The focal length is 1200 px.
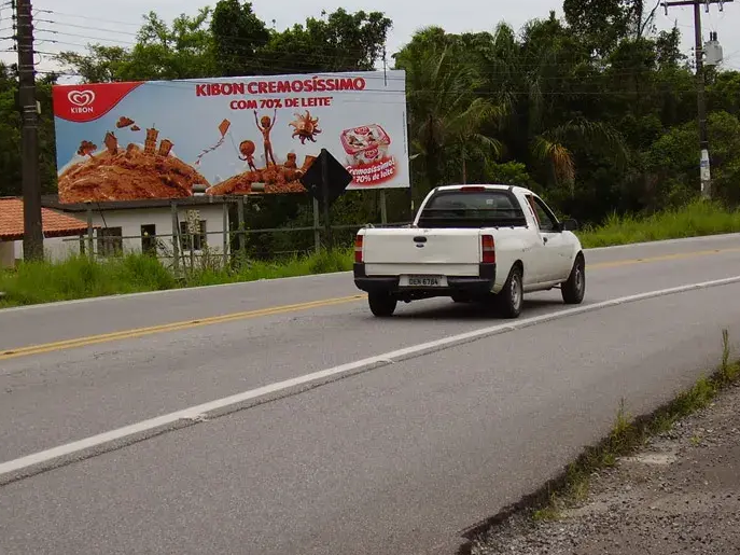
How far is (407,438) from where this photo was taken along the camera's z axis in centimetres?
755

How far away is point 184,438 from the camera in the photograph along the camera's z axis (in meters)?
7.50

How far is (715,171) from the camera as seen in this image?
52768 mm

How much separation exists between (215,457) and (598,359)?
5.07 meters

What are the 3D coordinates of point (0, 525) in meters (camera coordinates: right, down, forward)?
(-1.73, 1.16, 5.62)

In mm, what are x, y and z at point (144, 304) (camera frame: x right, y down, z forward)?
(-3169, 379, 16885)

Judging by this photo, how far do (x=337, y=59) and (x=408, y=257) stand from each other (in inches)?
1708

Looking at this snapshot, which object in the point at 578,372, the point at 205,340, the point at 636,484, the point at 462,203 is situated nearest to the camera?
the point at 636,484

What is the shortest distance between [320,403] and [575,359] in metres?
3.25

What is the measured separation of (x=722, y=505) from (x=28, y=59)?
2352cm

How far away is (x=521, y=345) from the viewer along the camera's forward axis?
1192 cm

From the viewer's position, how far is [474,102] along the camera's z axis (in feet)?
140

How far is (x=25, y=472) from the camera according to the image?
662 cm

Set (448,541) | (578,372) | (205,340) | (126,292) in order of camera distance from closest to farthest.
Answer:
(448,541), (578,372), (205,340), (126,292)

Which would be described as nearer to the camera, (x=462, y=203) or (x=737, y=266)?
(x=462, y=203)

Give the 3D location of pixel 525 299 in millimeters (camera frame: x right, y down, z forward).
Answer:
(2256, 313, 17444)

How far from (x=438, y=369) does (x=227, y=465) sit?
3810 mm

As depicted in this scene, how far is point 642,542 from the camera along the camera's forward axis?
5.46m

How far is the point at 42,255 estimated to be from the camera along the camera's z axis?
2419cm

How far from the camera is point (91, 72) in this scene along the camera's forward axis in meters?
72.5

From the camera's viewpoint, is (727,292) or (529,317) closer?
(529,317)

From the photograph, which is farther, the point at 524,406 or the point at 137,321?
the point at 137,321

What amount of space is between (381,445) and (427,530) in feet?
5.77
